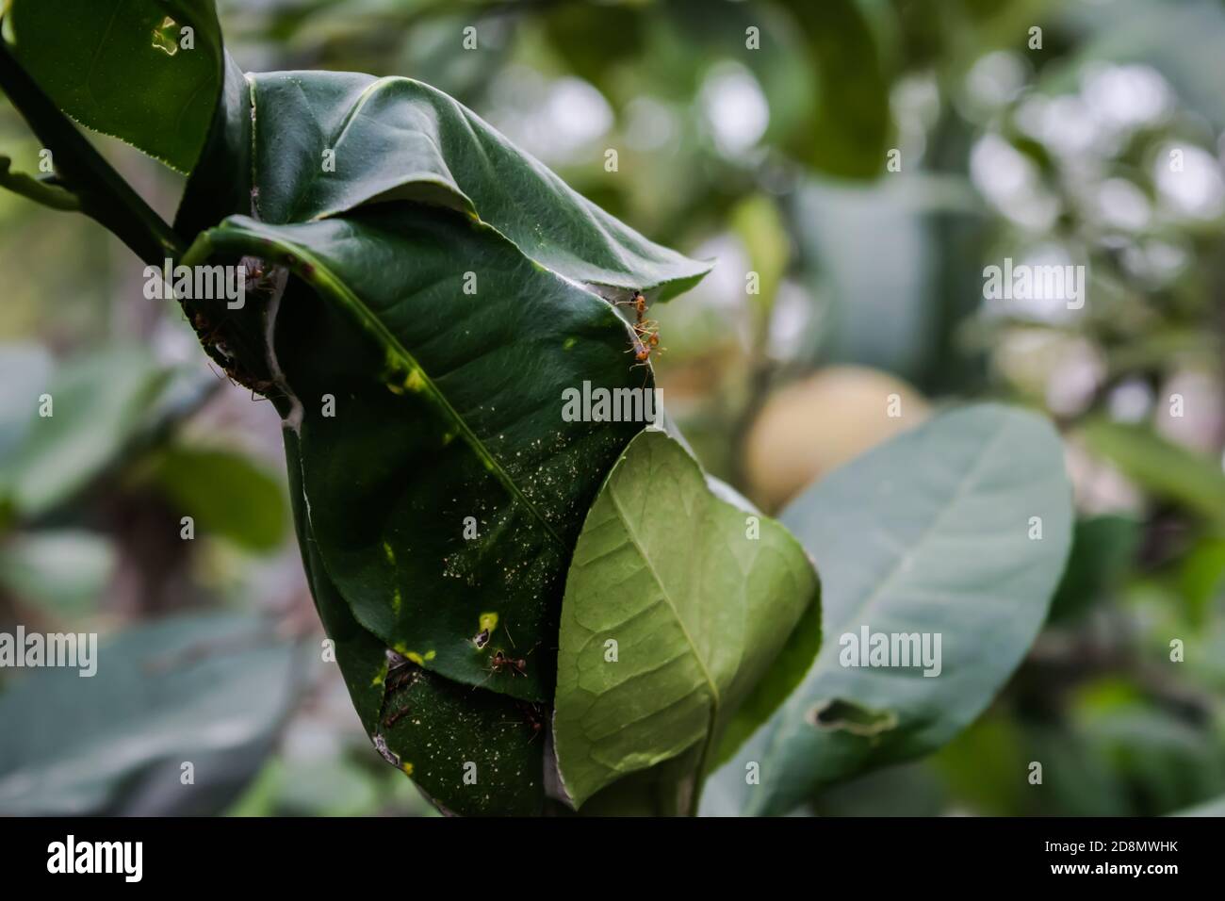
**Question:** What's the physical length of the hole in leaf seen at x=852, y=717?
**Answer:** 1.5 cm

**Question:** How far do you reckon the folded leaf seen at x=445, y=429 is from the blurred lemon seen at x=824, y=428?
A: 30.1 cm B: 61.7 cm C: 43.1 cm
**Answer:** A

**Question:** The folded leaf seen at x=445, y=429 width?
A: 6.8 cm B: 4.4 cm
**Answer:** B

